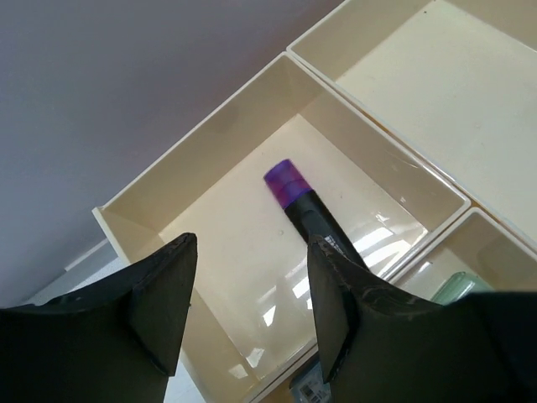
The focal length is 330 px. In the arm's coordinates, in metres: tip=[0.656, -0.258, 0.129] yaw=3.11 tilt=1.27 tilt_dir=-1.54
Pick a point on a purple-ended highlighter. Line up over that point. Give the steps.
Purple-ended highlighter: pixel (306, 209)
Where the gripper would land: (285, 277)
Gap right in the picture ≈ 0.020 m
Gap up in the picture ≈ 0.044 m
Picture right, in the arm's axes = (cos(yaw), sin(yaw)) = (cos(3.11), sin(3.11)) = (-1.000, 0.032)
Picture up, in the arm's axes = (-sin(yaw), cos(yaw)) = (-0.032, -1.000)
Move = gap right × picture right + gap up × picture up = 0.020 × (-1.000, 0.032) + 0.044 × (-0.032, -1.000) = (-0.021, -0.043) m
Goal = tip + move = (0.656, -0.258) + (-0.021, -0.043) = (0.635, -0.301) m
Distance to move = √((-0.021)² + (-0.043)²) = 0.048 m
Lined up before the move (within 0.02 m)? 0.048 ≥ 0.02, so no
